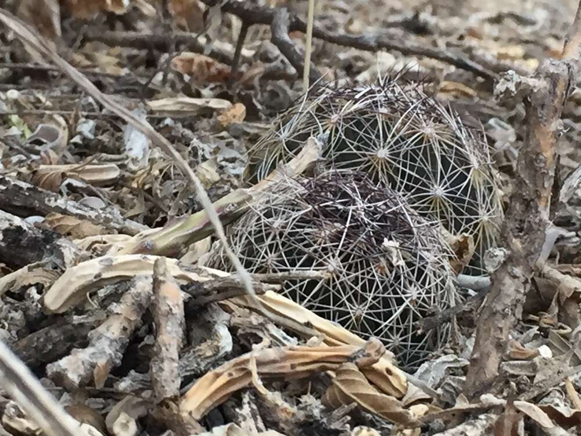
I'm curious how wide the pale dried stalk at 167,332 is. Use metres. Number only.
0.006
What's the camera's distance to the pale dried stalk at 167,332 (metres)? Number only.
0.261
